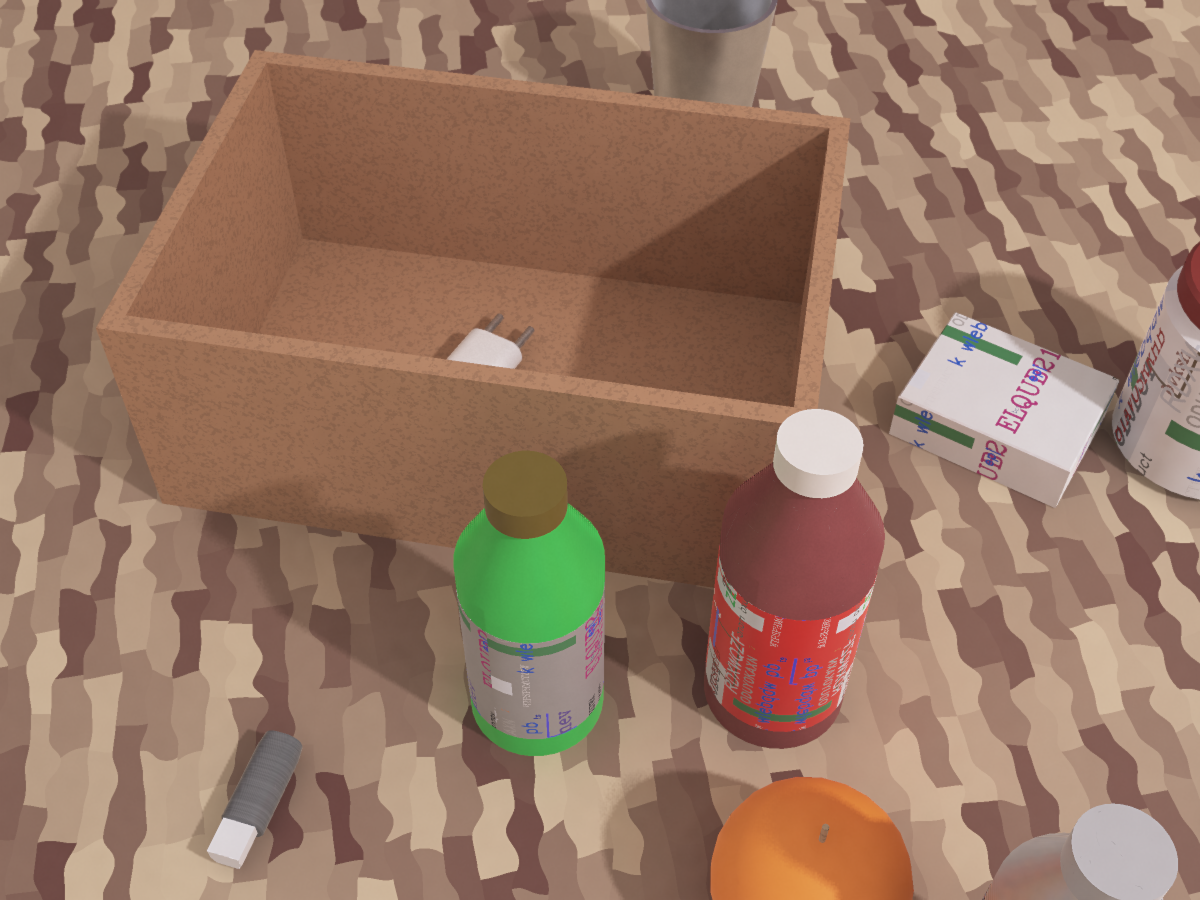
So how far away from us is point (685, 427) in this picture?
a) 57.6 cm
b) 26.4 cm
a)
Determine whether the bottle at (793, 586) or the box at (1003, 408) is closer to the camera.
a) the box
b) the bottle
b)
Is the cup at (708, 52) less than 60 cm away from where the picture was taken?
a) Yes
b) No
b)
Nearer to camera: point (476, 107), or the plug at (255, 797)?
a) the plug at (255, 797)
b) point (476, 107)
a)
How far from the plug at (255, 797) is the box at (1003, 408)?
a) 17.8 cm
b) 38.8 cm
b)
